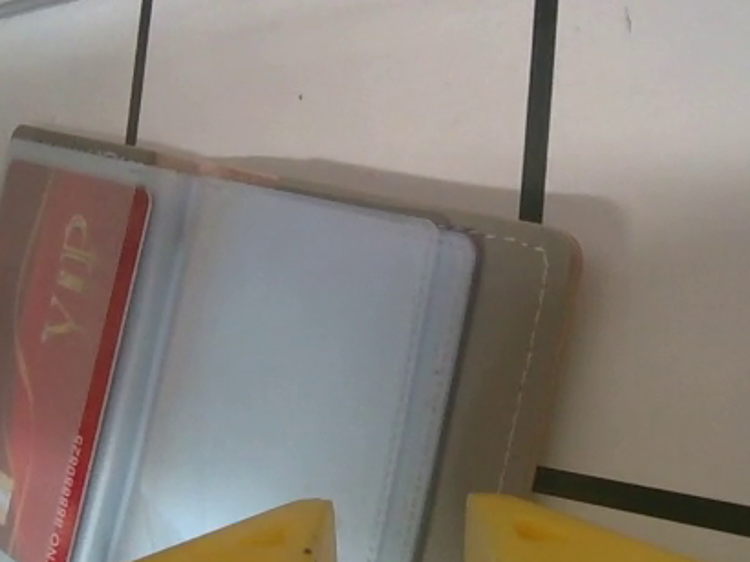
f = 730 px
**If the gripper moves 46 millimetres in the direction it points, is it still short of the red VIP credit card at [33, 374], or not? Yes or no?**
Yes

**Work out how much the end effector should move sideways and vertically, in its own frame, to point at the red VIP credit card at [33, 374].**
It's 8.1 centimetres left and 2.1 centimetres down in the gripper's frame.

